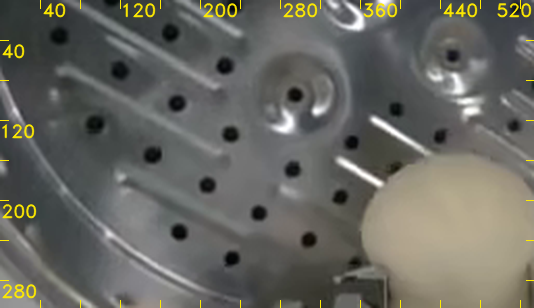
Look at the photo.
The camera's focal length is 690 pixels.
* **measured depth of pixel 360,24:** 29cm
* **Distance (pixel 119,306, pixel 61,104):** 9cm
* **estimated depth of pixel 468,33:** 29cm
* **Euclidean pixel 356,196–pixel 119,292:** 10cm
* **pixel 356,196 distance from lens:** 30cm
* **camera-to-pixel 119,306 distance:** 24cm
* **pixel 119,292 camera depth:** 26cm
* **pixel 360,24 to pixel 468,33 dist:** 5cm
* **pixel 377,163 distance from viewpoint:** 30cm
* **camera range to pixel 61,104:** 29cm
